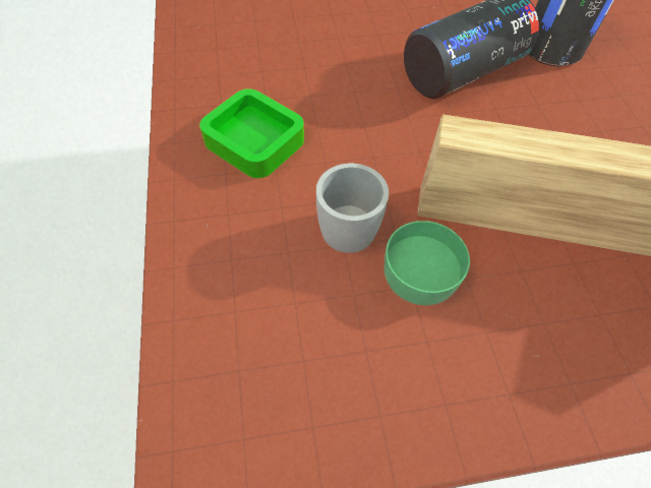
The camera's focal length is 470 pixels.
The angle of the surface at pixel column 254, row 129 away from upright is 90 degrees.
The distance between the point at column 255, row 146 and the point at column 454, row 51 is 19.6 centimeters.
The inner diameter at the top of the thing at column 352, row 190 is 4.5 centimeters.
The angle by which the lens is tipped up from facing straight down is 32 degrees.
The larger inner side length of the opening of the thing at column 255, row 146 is 6.0 centimeters.
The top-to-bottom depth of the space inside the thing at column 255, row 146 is 1.3 centimeters.
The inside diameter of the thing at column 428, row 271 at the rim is 5.9 centimeters.
